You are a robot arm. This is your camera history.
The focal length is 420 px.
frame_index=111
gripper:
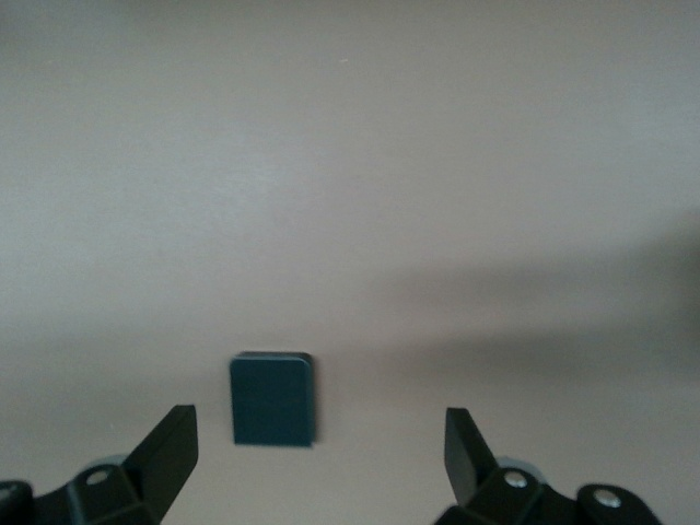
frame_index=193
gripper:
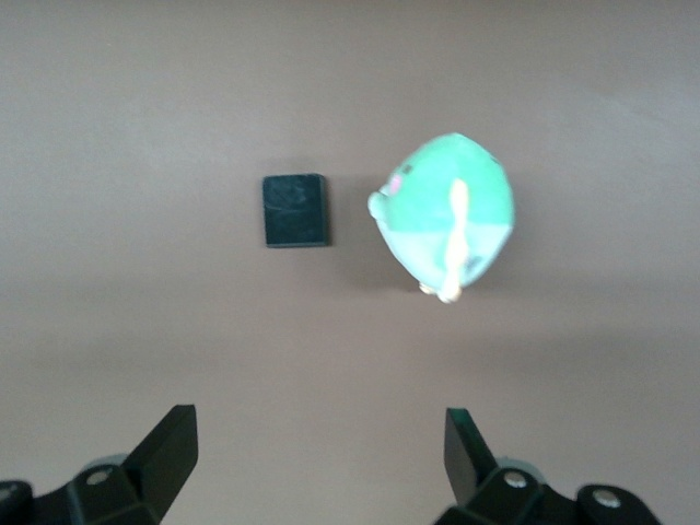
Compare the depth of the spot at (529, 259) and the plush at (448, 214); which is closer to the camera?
The plush at (448, 214)
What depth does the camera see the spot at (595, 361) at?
501 millimeters
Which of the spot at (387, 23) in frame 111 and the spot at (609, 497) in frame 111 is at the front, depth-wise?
The spot at (609, 497) in frame 111
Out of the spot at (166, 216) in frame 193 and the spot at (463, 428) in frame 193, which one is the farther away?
The spot at (166, 216) in frame 193
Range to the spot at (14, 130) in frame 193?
514 millimeters
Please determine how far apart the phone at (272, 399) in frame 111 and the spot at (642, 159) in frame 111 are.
363 millimeters
